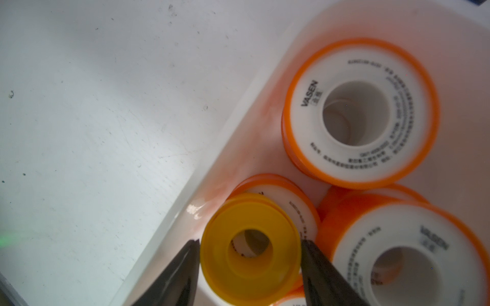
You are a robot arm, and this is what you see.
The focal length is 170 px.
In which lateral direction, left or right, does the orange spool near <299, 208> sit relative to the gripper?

Easy: right.

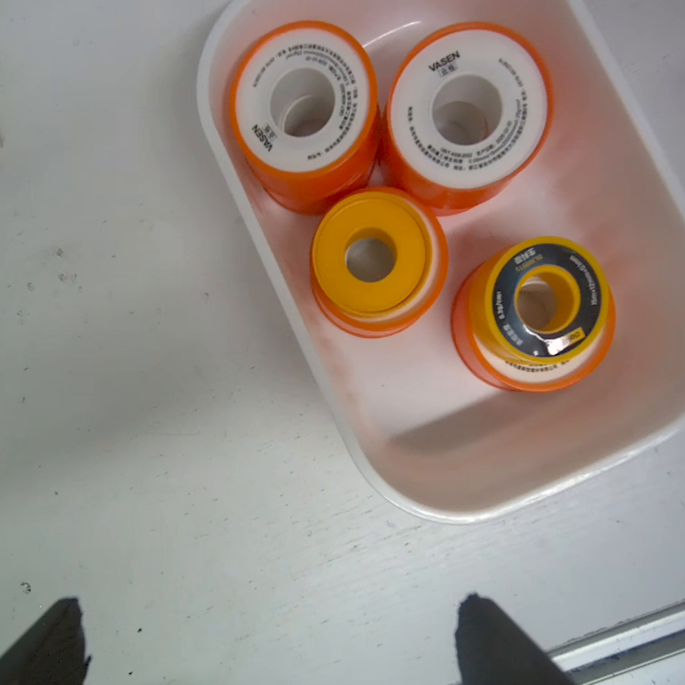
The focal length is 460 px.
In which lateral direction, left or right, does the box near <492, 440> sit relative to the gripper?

Easy: right.

